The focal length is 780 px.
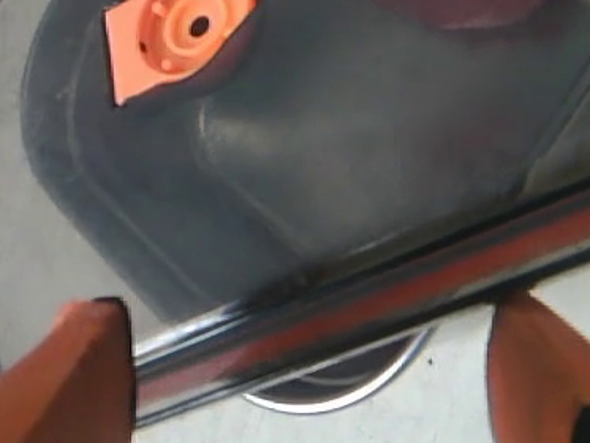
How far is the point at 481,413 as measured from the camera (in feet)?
0.66

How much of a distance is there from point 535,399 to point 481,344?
0.342 ft

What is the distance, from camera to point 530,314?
10.8 cm

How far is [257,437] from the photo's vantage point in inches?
9.55

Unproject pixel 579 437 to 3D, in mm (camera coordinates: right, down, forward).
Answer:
(31, 23, 88)

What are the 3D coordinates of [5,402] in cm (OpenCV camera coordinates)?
(-3.1, 1.9, 8.8)

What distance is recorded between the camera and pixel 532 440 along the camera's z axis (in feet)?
0.34

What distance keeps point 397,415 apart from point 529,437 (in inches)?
4.48

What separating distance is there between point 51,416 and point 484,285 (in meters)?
0.07

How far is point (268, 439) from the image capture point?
0.24 m

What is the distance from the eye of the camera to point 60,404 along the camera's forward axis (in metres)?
0.09

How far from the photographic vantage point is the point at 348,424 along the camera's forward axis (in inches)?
8.83

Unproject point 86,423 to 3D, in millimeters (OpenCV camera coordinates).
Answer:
(-26, 25, 99)

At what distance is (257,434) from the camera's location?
9.56 inches

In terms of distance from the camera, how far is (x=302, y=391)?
0.23 metres
